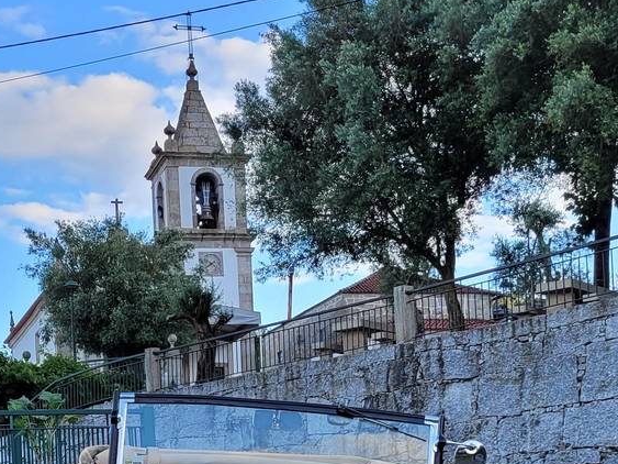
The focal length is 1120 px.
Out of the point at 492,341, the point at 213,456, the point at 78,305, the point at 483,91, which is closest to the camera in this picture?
the point at 213,456

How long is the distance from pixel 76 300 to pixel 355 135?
16886 mm

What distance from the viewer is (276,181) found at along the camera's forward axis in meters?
24.8

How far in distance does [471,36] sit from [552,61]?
2.08m

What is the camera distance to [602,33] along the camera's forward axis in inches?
727

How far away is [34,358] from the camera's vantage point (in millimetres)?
66229

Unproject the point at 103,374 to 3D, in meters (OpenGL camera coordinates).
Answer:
(-4.93, -3.41, -26.61)

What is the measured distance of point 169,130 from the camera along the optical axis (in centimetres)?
5307

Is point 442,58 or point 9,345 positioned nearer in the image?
point 442,58

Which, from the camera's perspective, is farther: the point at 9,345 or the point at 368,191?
the point at 9,345

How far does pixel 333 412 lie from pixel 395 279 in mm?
20847

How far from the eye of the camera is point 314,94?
2443 cm

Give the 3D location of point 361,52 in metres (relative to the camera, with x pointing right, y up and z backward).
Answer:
(1.09, 3.72, -23.17)

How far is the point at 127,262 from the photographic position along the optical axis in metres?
37.7

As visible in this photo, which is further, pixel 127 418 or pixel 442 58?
pixel 442 58

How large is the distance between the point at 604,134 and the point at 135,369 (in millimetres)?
13121

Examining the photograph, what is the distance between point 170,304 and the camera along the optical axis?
35.5 meters

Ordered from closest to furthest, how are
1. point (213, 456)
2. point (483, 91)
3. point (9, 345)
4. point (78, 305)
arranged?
1. point (213, 456)
2. point (483, 91)
3. point (78, 305)
4. point (9, 345)

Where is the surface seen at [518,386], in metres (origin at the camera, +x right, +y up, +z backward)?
(3.02, -2.22, -16.20)

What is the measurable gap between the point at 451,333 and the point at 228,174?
11488mm

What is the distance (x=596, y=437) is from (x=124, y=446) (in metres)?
11.6

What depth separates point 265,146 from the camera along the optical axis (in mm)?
25264

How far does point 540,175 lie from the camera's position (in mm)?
21812
